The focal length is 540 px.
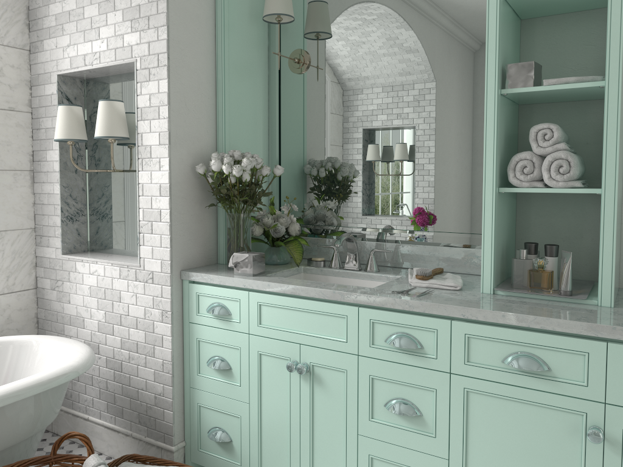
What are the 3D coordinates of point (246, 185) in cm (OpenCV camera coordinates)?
(-34, -13, 282)

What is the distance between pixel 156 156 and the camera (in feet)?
9.24

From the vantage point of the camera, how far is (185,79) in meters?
2.85

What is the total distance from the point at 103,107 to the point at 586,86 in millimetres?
2314

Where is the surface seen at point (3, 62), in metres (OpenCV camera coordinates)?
(-1.84, -0.89, 3.23)

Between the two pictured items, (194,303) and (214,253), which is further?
(214,253)

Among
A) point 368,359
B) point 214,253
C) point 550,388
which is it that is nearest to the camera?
point 550,388

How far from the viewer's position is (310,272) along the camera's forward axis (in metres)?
3.01

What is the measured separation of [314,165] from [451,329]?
145 centimetres

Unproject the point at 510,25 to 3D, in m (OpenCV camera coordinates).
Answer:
(0.88, -0.82, 2.40)

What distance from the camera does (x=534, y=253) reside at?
2.34 metres

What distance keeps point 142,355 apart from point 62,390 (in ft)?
1.56

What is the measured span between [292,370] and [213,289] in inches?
23.6

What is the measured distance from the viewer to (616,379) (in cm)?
181

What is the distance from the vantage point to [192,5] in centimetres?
288

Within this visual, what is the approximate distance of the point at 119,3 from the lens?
2.91 m

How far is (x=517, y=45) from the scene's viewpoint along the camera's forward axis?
2.54 meters

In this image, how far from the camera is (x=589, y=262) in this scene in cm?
249

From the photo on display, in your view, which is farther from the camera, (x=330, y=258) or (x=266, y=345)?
(x=330, y=258)

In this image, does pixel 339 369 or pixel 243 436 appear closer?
pixel 339 369

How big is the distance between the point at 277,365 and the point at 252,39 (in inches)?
74.2

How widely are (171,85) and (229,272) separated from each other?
1011 mm

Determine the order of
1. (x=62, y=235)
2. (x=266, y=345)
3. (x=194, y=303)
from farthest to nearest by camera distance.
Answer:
1. (x=62, y=235)
2. (x=194, y=303)
3. (x=266, y=345)
